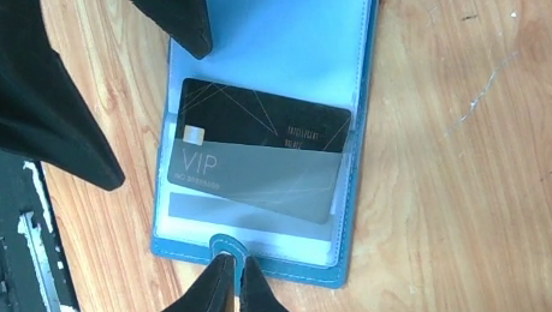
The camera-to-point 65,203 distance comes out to 294 millimeters.
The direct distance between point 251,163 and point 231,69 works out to 46 millimeters.
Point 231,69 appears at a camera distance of 250 millimeters.
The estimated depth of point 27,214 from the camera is 304 millimeters.
